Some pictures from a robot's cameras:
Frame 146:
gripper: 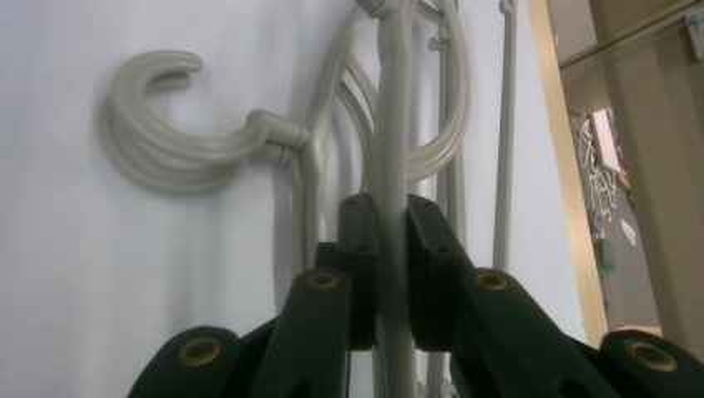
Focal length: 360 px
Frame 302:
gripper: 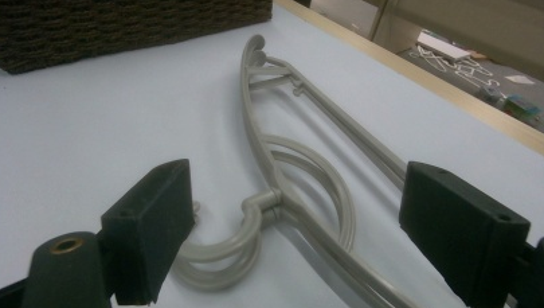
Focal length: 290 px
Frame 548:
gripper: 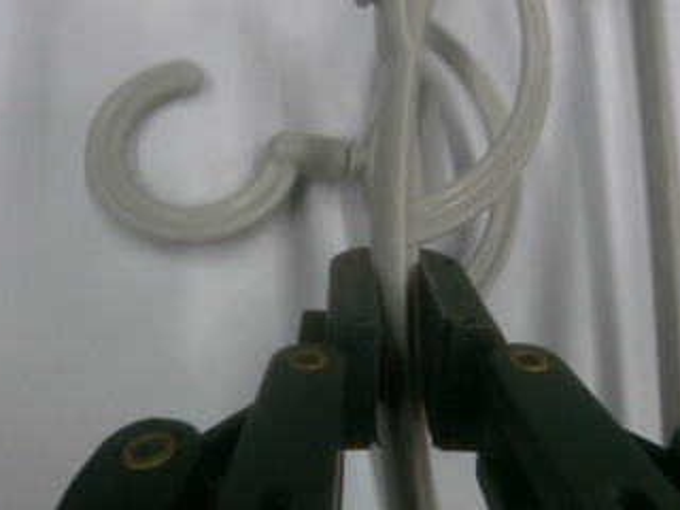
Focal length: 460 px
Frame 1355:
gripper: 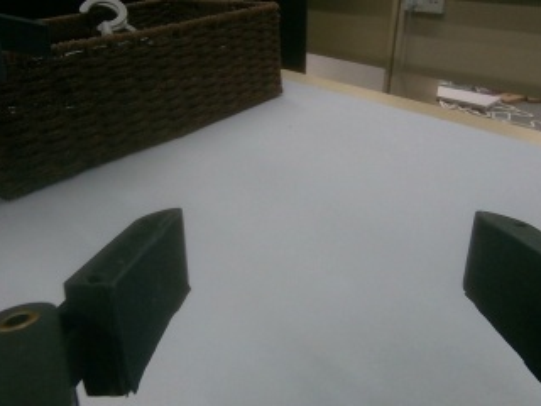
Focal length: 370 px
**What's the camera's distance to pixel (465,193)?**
That's 32.1cm.

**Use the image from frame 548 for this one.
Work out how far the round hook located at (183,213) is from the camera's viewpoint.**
Somewhere near 13.7cm.

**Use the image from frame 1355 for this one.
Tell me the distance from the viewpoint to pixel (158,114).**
Its depth is about 42.3cm.

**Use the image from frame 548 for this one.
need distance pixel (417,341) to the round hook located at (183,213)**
8.2cm

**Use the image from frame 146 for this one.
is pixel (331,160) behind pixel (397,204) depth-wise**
yes

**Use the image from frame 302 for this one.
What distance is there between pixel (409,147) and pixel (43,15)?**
My estimate is 41.0cm.

